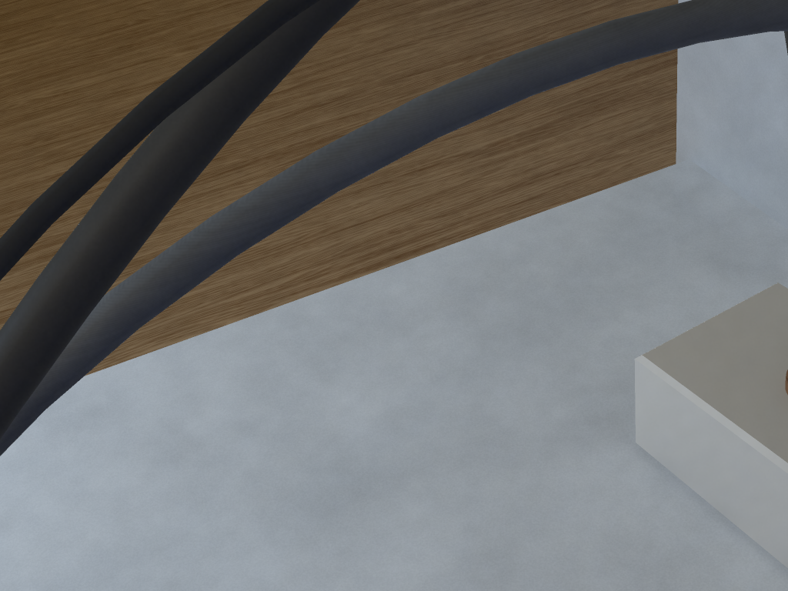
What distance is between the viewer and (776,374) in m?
0.432

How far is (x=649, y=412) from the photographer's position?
1.505ft

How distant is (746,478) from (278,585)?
174mm

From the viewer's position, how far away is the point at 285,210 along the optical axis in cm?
25.5

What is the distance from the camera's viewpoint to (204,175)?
2.081 meters

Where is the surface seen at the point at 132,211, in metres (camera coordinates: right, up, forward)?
(-0.046, 0.015, 0.213)

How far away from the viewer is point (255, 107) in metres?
0.218

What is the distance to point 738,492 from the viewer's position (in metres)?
0.427

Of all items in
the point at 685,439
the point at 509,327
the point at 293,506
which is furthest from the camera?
the point at 509,327

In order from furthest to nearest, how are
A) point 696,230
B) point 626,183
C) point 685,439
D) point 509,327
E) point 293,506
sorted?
point 626,183
point 696,230
point 509,327
point 293,506
point 685,439

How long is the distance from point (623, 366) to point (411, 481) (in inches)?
4.31

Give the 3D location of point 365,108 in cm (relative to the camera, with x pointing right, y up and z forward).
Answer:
(-5.3, 34.5, 220.4)

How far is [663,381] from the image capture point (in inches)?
17.33

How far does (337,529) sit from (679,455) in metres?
0.134

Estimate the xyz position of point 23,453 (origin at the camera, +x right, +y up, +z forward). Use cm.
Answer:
(-16.2, -6.9, 52.3)

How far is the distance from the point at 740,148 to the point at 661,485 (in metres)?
0.212

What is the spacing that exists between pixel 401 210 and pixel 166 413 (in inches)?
54.81

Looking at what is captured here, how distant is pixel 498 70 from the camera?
266 millimetres

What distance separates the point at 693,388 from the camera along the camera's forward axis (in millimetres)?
431

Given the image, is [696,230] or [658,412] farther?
[696,230]

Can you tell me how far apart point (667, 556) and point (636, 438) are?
57mm
